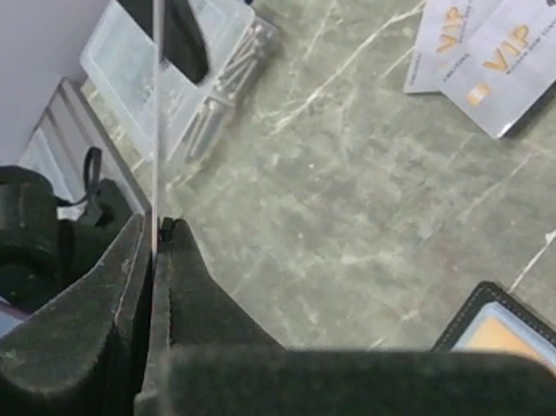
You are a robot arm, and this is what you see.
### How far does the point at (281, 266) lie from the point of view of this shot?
Roughly 17.3 inches.

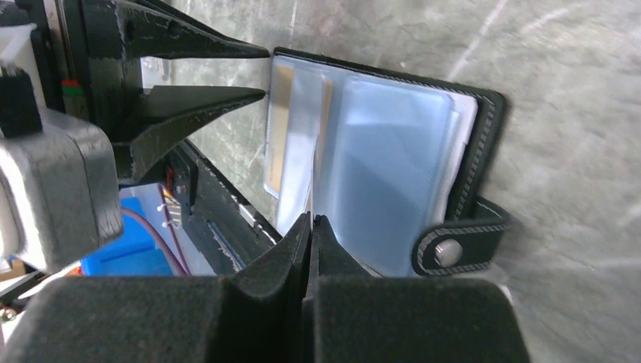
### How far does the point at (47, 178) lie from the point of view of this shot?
Roughly 3.3 inches.

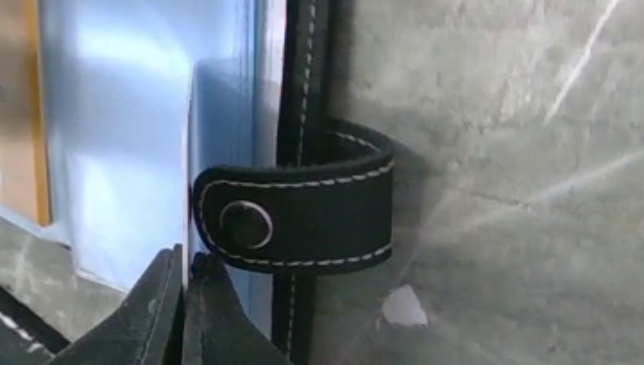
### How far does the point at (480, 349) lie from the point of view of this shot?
Roughly 5.9 inches.

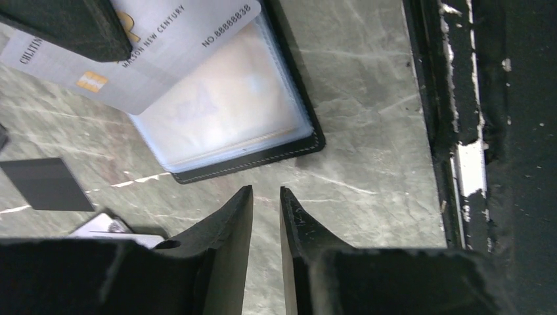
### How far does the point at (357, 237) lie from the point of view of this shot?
Roughly 6.9 inches.

